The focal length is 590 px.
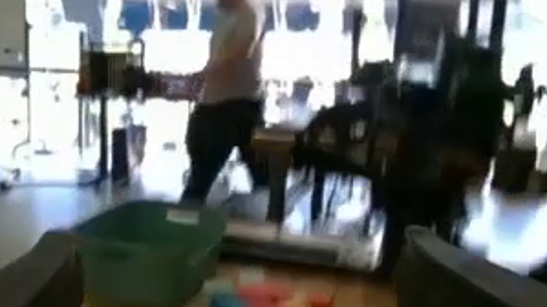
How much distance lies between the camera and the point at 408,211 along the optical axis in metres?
0.758

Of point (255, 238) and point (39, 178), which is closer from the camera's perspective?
point (255, 238)

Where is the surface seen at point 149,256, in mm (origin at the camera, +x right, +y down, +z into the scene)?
(-135, 111, 624)

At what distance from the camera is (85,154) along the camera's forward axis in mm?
3903

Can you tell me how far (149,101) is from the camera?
3.569 metres

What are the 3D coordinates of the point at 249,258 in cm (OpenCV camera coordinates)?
(-3.6, 14.6, 82.6)

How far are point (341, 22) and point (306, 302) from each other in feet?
10.605

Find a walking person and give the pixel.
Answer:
[225,81]

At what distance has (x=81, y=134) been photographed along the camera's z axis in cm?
389.2

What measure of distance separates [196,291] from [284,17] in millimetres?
3265

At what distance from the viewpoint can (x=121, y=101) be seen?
364.3 centimetres

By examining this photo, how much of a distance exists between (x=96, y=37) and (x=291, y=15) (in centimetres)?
127.1

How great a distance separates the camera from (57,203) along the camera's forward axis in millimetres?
3890

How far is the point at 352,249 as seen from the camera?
0.837 m

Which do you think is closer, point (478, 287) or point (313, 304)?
point (478, 287)

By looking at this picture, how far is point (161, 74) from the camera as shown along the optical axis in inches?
142.02

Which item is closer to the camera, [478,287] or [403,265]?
[478,287]

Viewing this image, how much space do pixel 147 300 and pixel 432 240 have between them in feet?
1.861
